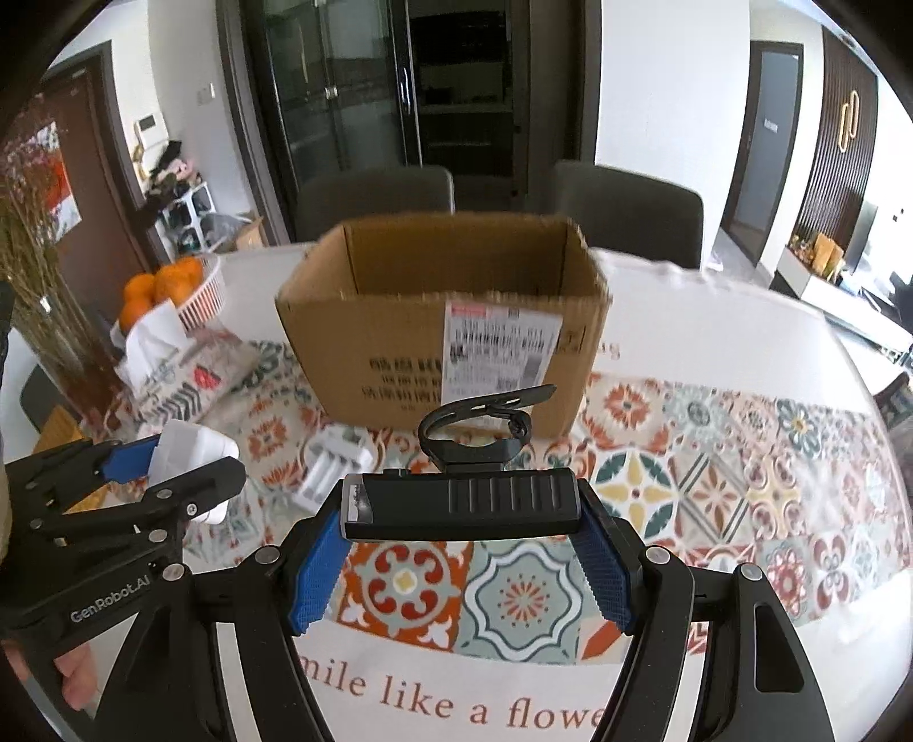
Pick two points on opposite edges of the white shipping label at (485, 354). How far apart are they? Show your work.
Actual size ≈ 7.4 cm
Edge pixels: (443, 352), (550, 359)
Apparent size = √((550 − 443)² + (359 − 352)²) = 107 px
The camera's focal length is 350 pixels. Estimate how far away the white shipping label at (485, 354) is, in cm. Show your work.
Distance from the camera = focal length × actual size ÷ apparent size = 350 × 7.4 ÷ 107 = 24.2 cm
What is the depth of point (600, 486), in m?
0.287
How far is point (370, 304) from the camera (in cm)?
21.8
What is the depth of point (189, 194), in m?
1.156
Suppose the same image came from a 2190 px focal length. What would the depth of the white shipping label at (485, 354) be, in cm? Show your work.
Distance from the camera = focal length × actual size ÷ apparent size = 2190 × 7.4 ÷ 107 = 151.5 cm
